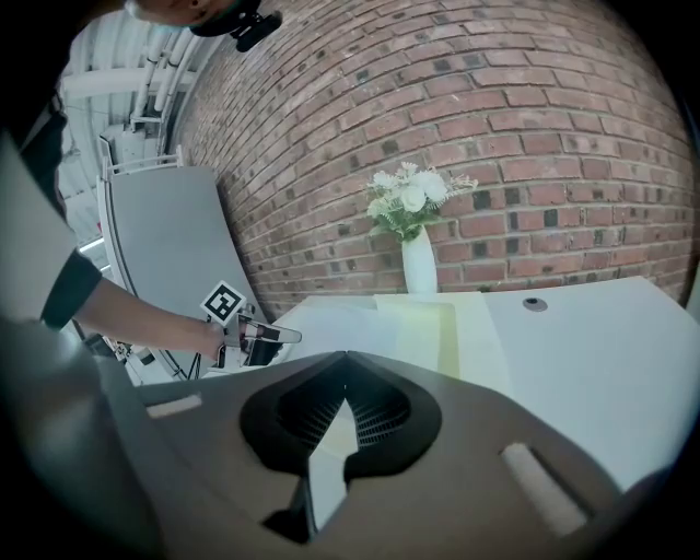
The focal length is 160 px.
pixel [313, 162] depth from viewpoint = 44.0 cm
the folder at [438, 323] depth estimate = 31.3 cm
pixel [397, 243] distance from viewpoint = 43.2 cm
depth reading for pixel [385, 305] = 39.2 cm
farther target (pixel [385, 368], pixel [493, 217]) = pixel [493, 217]
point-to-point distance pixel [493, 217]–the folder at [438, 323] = 27.6 cm
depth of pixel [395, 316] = 38.5 cm
